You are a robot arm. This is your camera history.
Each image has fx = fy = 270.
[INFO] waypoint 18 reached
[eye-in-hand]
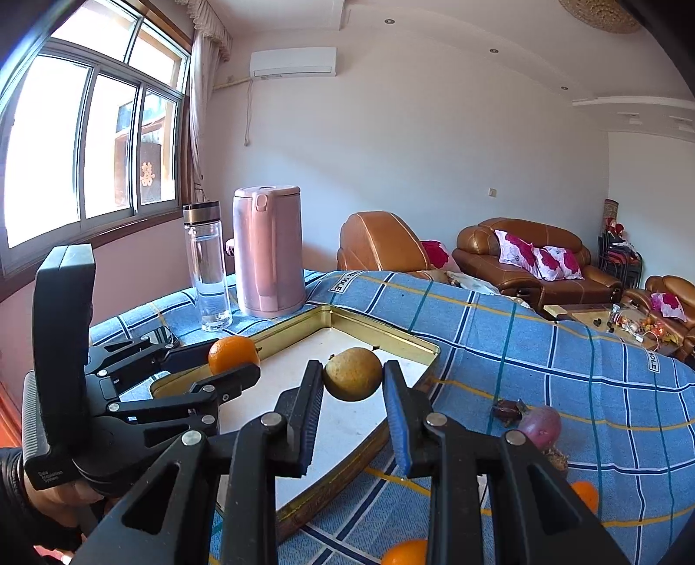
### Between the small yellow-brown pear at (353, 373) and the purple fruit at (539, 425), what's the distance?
21.6 centimetres

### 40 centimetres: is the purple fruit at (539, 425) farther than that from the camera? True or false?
false

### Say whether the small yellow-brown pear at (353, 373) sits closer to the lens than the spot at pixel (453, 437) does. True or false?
false

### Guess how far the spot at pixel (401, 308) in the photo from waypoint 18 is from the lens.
44.2 centimetres

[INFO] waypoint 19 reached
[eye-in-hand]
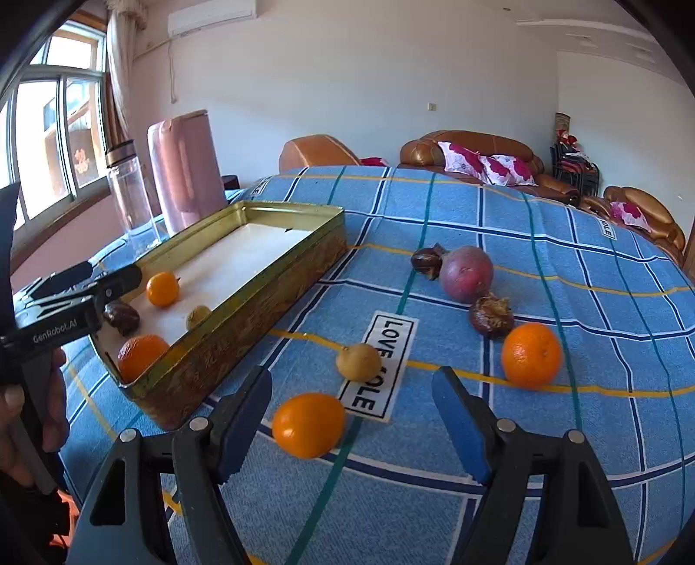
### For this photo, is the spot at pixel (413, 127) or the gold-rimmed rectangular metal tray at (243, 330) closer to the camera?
the gold-rimmed rectangular metal tray at (243, 330)

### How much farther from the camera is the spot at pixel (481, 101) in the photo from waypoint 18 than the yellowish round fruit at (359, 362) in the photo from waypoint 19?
185.1 centimetres

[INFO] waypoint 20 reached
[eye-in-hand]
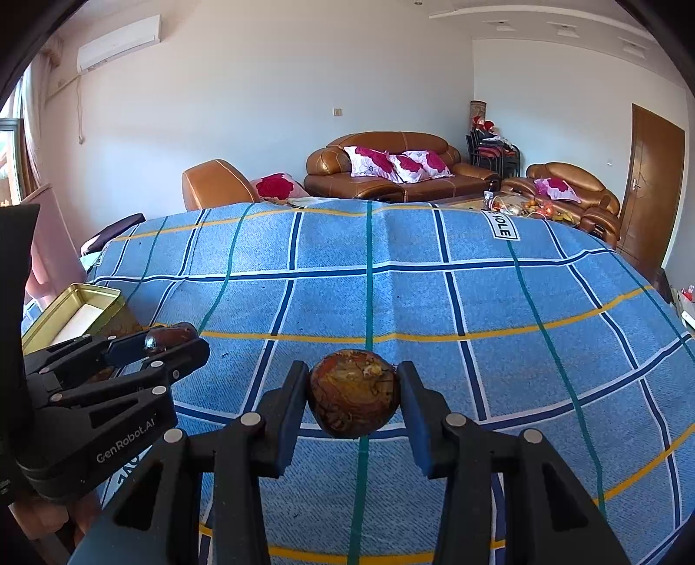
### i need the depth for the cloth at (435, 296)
23.2 centimetres

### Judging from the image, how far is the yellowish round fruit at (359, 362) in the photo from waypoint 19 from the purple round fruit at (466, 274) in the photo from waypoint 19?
11.6 centimetres

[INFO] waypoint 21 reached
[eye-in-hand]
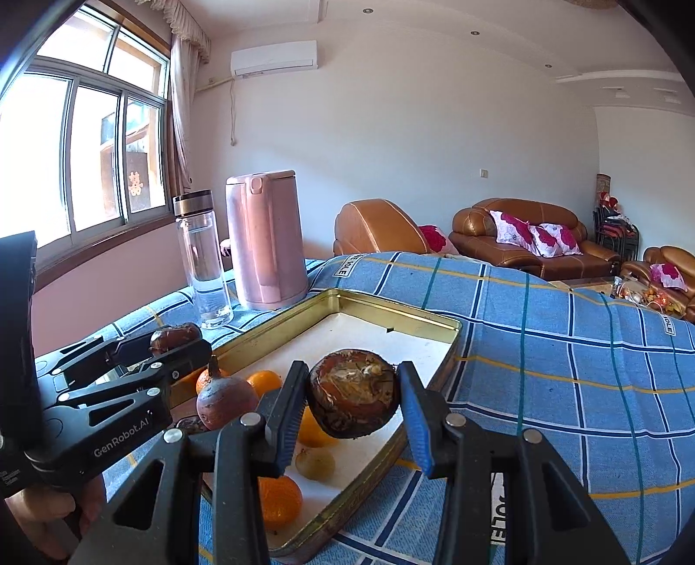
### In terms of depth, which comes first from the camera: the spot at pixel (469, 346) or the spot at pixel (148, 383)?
the spot at pixel (148, 383)

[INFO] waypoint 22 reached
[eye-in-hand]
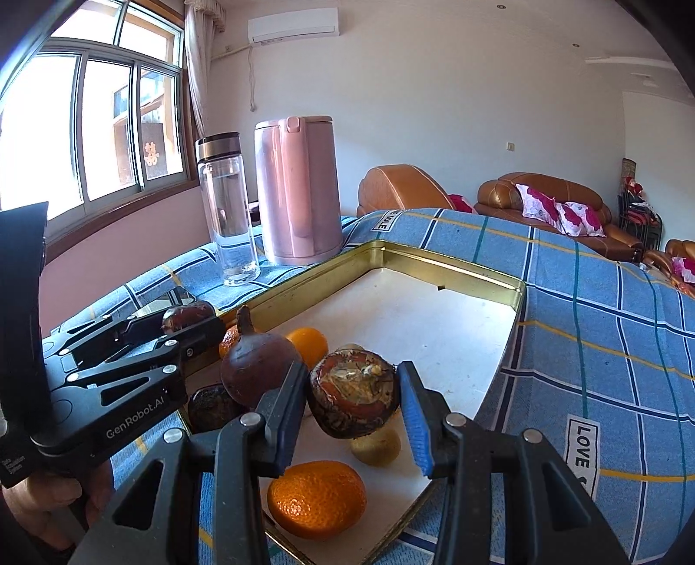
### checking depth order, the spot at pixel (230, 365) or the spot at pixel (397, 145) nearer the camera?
the spot at pixel (230, 365)

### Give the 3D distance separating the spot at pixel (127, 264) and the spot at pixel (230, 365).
151.0 centimetres

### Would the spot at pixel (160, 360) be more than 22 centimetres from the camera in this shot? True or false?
false

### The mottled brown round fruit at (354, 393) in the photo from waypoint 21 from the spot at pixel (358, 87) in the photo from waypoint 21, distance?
271.7 centimetres

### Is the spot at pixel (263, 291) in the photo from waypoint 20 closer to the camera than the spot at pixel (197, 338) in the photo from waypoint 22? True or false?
false

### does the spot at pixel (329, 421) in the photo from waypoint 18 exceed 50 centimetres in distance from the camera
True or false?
false

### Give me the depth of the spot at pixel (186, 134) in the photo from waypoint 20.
165.2 centimetres

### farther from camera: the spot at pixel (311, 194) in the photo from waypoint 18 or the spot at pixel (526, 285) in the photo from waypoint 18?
the spot at pixel (311, 194) in the photo from waypoint 18

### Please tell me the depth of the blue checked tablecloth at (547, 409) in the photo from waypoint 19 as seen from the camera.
13.5 centimetres

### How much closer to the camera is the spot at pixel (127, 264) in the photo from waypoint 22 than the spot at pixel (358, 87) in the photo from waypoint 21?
83.5 centimetres

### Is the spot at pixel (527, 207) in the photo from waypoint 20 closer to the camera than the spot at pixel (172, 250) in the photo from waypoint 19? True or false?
false

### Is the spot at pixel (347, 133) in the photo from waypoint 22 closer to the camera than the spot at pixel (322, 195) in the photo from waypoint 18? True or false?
true

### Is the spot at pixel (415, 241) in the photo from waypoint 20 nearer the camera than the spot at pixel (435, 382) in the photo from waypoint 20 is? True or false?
false

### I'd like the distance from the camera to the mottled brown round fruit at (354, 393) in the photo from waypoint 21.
10.0 centimetres

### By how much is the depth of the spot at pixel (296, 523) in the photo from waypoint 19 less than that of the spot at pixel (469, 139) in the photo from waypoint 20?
294.5 centimetres

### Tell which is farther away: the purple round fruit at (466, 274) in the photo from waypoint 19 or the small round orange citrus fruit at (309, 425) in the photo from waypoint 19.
the purple round fruit

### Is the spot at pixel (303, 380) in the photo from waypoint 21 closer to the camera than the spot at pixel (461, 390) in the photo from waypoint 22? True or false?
true

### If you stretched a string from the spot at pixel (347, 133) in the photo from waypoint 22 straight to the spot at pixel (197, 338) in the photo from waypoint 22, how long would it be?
242.6 centimetres

